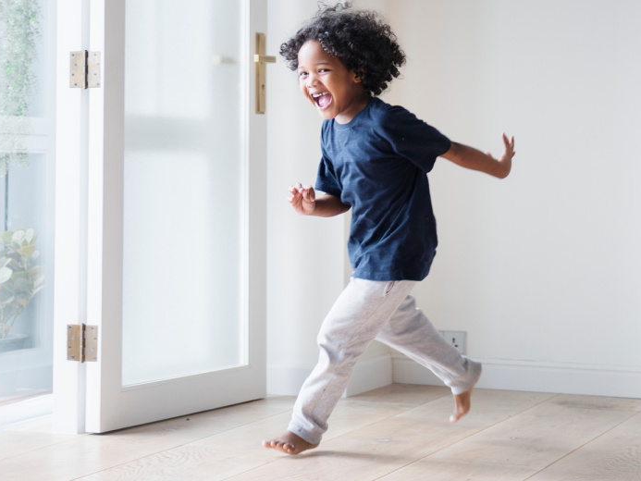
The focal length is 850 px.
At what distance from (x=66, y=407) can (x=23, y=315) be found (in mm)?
529

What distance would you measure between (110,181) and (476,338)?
1.32 meters

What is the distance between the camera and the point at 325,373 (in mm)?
1869

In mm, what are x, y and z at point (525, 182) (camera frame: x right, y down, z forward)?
(665, -188, 2709)

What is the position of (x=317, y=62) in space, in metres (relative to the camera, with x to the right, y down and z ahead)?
(-0.01, -0.38, 1.83)

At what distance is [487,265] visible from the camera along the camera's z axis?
2780 millimetres

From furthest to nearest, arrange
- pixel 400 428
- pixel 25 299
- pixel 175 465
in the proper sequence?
pixel 25 299 > pixel 400 428 > pixel 175 465

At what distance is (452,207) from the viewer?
283 cm

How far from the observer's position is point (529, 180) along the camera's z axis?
8.87ft

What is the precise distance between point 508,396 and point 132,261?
3.94 ft

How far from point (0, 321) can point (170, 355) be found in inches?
21.6

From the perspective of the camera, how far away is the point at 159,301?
2.31m

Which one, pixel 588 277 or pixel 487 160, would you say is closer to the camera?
pixel 487 160

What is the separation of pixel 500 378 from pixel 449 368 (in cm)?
81

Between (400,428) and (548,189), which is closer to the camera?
(400,428)

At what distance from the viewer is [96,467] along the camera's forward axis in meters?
1.81

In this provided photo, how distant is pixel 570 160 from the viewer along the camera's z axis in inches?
104

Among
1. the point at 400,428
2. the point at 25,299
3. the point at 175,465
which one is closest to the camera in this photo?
the point at 175,465

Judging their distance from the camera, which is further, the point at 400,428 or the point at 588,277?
the point at 588,277

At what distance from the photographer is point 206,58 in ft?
7.90

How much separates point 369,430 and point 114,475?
0.66m

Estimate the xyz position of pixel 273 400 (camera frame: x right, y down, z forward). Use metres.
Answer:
(-0.14, 0.47, 2.54)

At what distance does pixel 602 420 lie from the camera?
7.28ft
